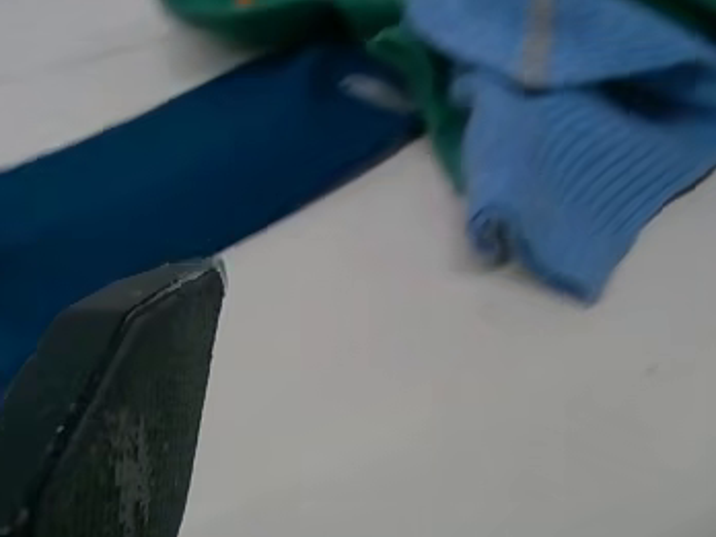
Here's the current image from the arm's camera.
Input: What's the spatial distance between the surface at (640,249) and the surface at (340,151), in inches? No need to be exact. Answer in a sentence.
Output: distance from the surface at (640,249) to the surface at (340,151) is roughly 4 inches
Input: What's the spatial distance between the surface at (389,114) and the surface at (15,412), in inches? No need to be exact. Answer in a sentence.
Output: distance from the surface at (389,114) to the surface at (15,412) is roughly 9 inches
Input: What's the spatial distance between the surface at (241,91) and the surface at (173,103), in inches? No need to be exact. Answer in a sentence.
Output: distance from the surface at (241,91) to the surface at (173,103) is roughly 1 inch
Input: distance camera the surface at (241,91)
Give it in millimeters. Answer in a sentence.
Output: From where the picture was taken, the surface at (241,91) is about 285 millimeters away.
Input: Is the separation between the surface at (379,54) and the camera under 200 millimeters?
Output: nope
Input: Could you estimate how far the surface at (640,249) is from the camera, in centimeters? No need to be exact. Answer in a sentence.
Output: The range from the camera to the surface at (640,249) is 22 centimeters.
